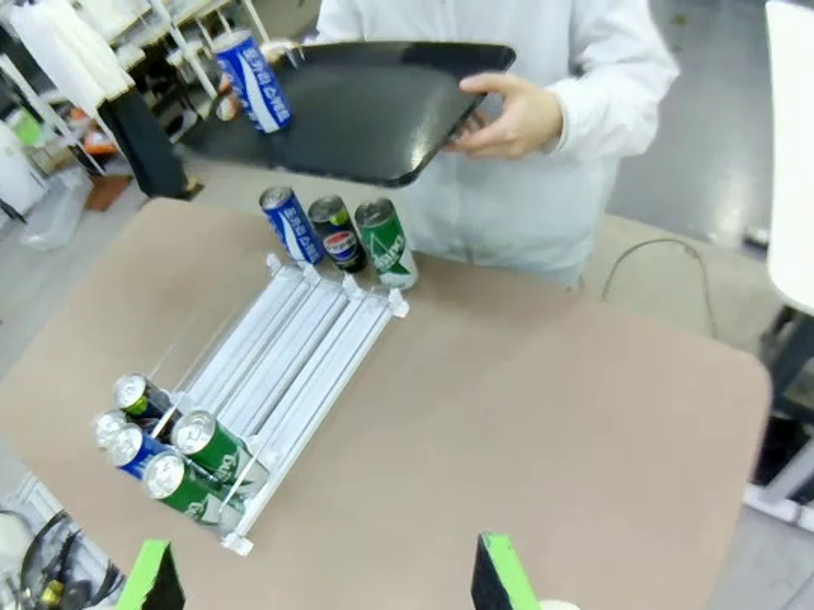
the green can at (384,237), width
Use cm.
approximately 5.1 centimetres

